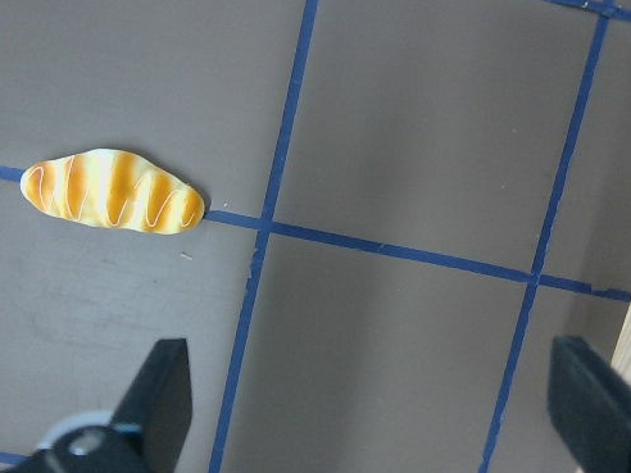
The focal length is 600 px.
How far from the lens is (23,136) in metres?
0.469

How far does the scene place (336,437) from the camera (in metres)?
0.537

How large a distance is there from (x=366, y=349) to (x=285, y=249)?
0.113 m

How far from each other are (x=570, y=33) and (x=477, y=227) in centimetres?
17.8

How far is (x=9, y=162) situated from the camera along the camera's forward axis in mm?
472

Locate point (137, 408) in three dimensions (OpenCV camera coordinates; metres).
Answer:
(-0.033, 0.032, 0.114)

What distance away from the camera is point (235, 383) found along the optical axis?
20.48 inches

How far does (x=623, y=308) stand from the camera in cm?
53.5

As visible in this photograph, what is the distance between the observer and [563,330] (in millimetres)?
535

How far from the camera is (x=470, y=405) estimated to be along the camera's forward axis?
1.775 feet

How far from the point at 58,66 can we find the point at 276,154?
18.1 centimetres

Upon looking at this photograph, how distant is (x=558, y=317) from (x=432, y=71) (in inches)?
9.60

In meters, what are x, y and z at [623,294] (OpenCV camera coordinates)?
(0.275, 0.051, 0.532)

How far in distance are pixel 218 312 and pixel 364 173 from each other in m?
0.168

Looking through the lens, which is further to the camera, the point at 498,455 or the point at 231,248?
the point at 498,455

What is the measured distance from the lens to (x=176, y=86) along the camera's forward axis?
47.1 cm

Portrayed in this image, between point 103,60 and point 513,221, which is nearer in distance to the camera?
point 103,60

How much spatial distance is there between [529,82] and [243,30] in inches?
9.41

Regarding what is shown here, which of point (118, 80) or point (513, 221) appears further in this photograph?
point (513, 221)

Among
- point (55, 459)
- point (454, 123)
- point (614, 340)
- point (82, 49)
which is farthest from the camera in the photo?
point (614, 340)

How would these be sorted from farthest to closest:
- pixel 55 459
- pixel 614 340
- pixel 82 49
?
1. pixel 614 340
2. pixel 82 49
3. pixel 55 459

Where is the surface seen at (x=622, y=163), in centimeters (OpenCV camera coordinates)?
(26.5, -6.3, 51.0)

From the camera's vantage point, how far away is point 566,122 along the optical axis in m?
0.500
